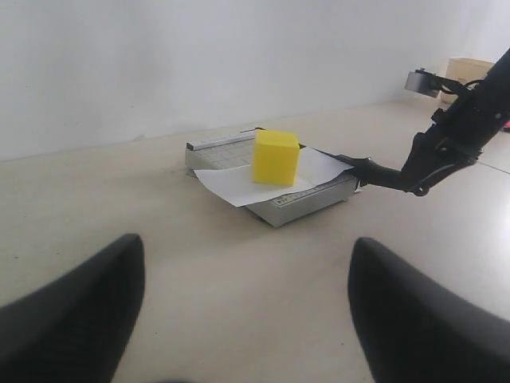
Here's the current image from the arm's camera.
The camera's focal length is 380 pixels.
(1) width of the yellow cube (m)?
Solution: Probably around 0.065 metres.
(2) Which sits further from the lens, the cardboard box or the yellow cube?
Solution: Probably the cardboard box.
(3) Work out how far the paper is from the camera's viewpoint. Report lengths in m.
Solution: 0.552 metres or so.
